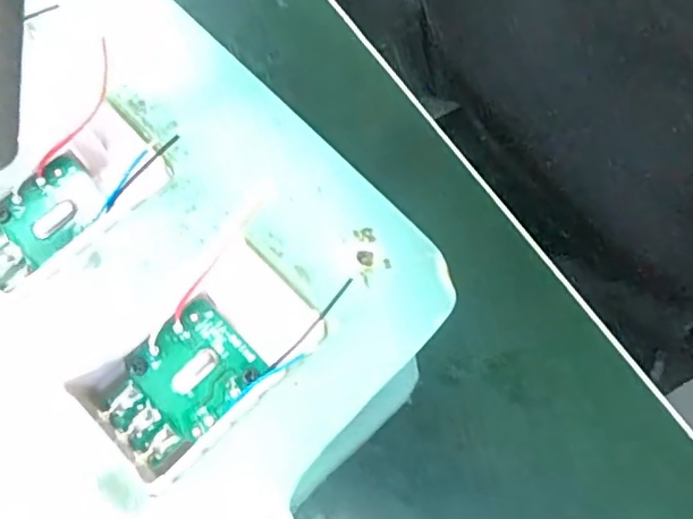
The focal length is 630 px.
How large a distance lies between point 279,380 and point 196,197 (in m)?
0.029

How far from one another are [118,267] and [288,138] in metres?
0.031

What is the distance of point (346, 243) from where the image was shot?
3.55 inches

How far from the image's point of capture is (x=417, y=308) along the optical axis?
89mm

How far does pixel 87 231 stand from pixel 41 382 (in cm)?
2.1

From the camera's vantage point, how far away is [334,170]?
0.307 ft

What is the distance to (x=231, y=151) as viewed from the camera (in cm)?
9.3

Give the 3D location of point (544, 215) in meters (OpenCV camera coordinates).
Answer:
(0.081, -0.018, 0.263)

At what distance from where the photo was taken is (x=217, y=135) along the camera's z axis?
0.093 metres

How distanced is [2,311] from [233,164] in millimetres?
38

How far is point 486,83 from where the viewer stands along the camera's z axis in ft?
0.807

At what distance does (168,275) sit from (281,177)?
2.2 centimetres

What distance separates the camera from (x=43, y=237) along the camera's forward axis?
0.282 ft

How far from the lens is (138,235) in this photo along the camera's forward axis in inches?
3.43

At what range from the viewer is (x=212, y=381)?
89mm

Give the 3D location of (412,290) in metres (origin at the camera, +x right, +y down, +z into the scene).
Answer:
(0.009, 0.004, 0.089)

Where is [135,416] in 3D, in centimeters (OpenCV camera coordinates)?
(-3.0, 2.2, 8.7)

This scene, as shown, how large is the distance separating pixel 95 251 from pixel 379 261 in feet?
0.130
